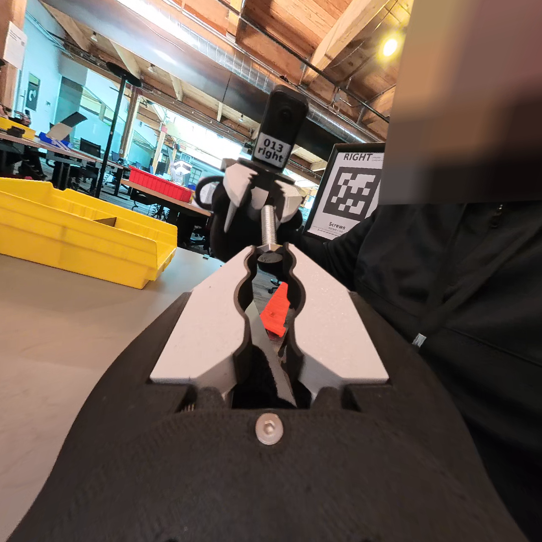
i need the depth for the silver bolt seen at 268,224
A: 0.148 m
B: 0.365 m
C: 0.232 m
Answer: A
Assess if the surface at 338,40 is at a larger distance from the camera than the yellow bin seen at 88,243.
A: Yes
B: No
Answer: A
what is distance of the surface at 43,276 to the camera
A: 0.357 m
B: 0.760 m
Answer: A
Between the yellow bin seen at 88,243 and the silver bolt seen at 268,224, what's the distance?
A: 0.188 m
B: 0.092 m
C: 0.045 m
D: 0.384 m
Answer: D
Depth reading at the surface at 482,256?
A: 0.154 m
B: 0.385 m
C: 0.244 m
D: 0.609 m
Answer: C
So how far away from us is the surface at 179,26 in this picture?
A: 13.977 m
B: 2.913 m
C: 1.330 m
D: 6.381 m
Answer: B
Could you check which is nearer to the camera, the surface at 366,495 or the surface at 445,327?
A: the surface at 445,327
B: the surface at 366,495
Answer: B
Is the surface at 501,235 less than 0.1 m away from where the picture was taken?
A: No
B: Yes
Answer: A
